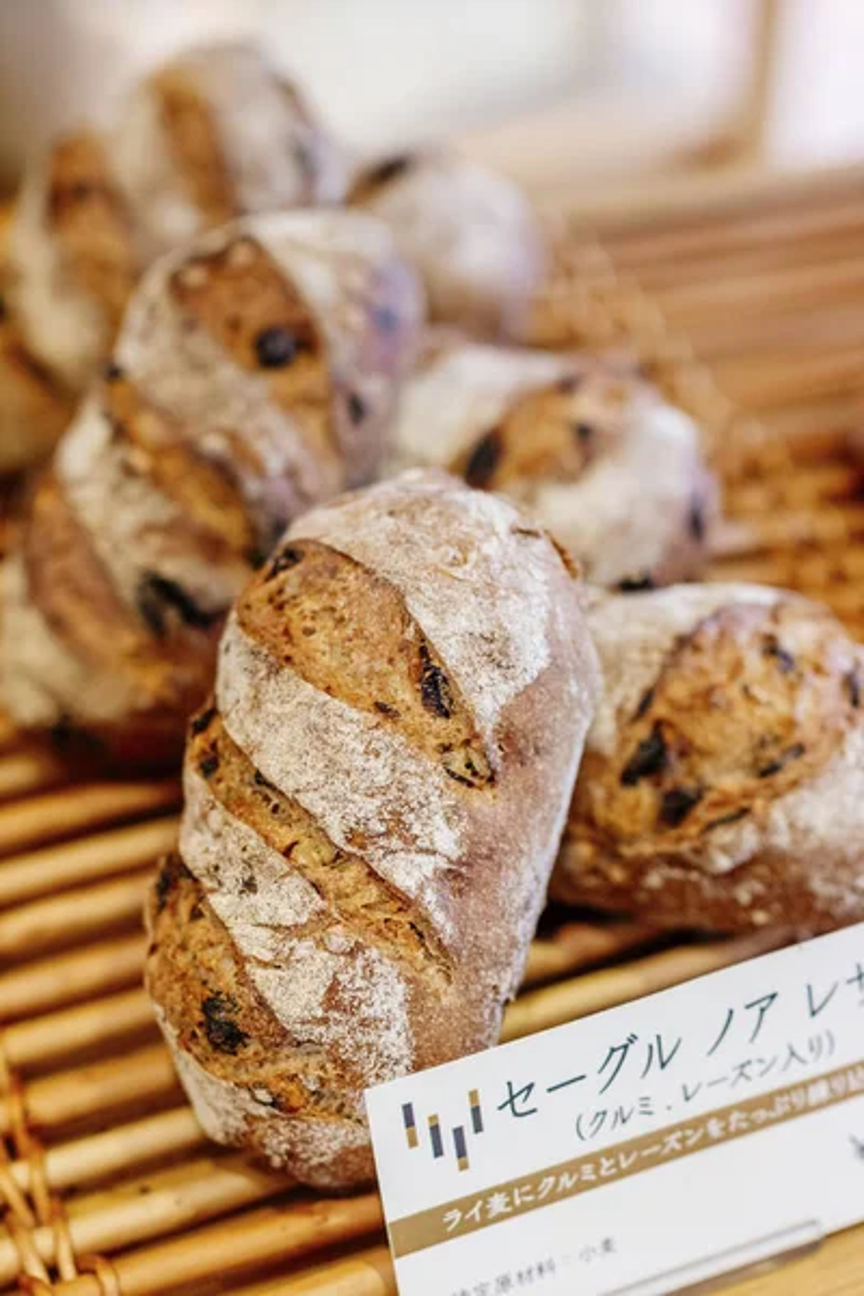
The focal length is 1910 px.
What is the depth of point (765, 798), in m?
0.428
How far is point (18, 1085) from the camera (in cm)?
44.8
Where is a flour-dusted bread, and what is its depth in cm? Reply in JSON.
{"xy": [368, 817], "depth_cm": 38.0}
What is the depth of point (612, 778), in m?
0.437
